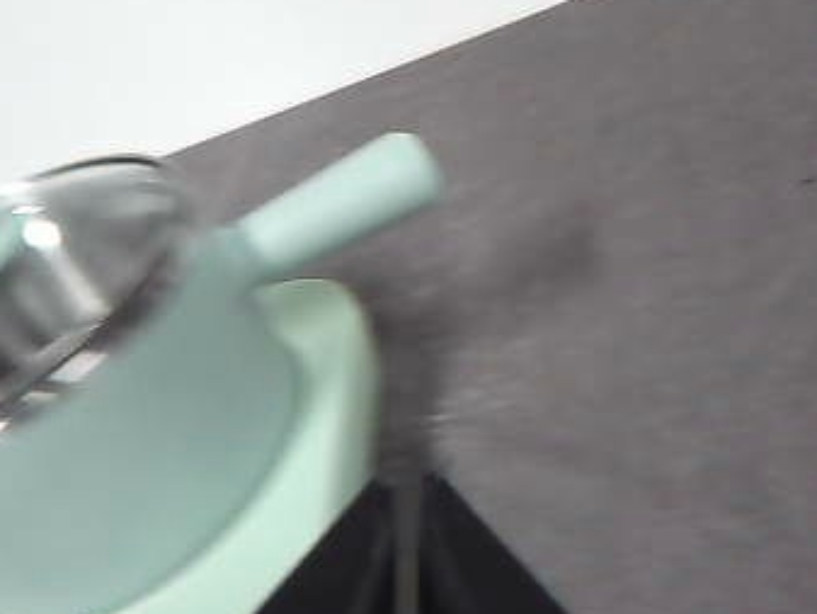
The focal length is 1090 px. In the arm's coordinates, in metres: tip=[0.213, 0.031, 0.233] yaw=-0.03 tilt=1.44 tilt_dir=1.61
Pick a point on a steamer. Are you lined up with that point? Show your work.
Steamer: at (88, 450)
Going straight down, the gripper lands: below the image
Gap right in the image: about -0.146 m
Gap up in the image: about 0.173 m
Image right, in the arm's axes = (cos(yaw), sin(yaw)) = (cos(-0.03), sin(-0.03)) = (1.000, -0.030)
Image up, in the arm's axes = (-sin(yaw), cos(yaw)) = (0.030, 1.000)
Move = gap right * image right + gap up * image up = -0.146 * (1.000, -0.030) + 0.173 * (0.030, 1.000) = (-0.141, 0.177) m
Goal = tip + move = (0.213, 0.031) + (-0.141, 0.177) = (0.072, 0.208) m
Length of the move = sqrt((-0.141)^2 + 0.177^2) = 0.226 m
Lined up (within 0.02 m)? 0.226 >= 0.02, so no
